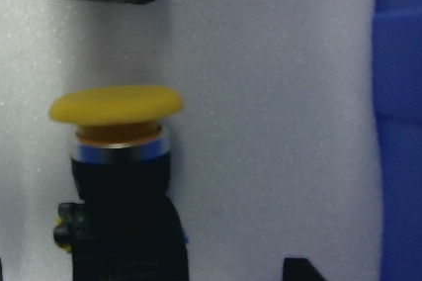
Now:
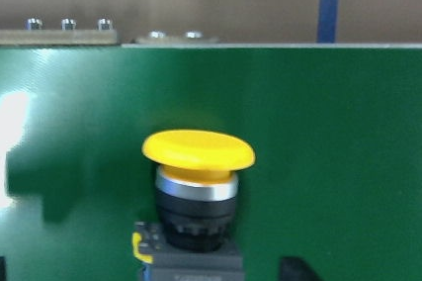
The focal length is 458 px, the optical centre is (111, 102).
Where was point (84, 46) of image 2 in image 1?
out of view
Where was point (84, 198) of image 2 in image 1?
out of view
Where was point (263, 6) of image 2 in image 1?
out of view
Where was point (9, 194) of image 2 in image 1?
out of view
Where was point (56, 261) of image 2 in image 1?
out of view
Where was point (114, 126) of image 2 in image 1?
out of view
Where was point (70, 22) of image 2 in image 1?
out of view
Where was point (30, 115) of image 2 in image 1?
out of view
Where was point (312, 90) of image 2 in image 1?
out of view
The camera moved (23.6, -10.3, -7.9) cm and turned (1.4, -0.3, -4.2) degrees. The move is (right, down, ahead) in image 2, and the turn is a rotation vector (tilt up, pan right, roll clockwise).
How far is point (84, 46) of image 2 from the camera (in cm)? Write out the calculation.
Same point in image 1: out of view, so can't triangulate
Depth ≈ 18.1 cm
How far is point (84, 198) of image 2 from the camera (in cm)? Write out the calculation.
Same point in image 1: out of view, so can't triangulate
Depth ≈ 18.9 cm
